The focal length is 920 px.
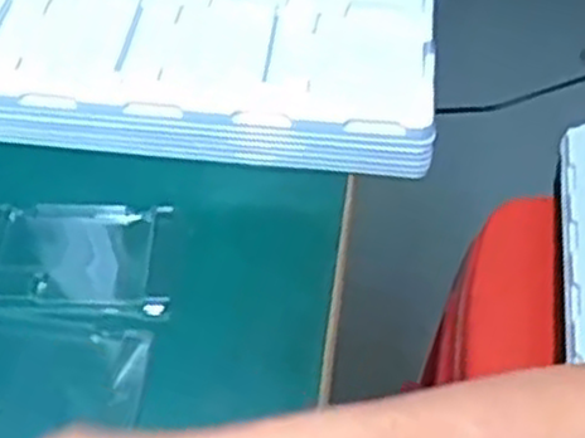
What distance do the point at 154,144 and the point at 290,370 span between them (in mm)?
182

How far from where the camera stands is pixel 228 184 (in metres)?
0.62

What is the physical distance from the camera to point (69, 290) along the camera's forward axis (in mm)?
524

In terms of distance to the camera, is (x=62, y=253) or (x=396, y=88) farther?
(x=396, y=88)

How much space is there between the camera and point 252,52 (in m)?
0.62

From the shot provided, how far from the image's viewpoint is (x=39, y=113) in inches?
23.15

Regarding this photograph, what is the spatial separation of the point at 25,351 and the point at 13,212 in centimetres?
10.3

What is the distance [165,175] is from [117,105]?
0.06 meters

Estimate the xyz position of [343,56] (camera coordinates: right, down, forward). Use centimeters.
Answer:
(3.5, -11.1, 62.7)

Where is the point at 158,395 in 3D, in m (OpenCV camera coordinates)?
(-0.071, 0.093, 0.494)

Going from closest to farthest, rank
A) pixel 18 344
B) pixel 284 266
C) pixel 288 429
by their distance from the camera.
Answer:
pixel 288 429 < pixel 18 344 < pixel 284 266

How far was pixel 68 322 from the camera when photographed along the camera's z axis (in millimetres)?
511

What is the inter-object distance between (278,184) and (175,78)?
0.10 metres

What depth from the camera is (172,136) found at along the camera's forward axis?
0.59 m

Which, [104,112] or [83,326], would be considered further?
[104,112]

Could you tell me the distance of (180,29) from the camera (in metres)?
0.64

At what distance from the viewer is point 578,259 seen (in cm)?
79.2

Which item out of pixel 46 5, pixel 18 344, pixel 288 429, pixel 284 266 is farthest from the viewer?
pixel 46 5

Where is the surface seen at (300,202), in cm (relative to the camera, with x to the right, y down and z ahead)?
(0.5, -1.2, 61.2)

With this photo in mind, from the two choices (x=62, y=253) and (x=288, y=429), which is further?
(x=62, y=253)

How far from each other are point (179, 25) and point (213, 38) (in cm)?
3.0

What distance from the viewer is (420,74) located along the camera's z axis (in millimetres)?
606

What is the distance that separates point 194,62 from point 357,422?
0.31 metres
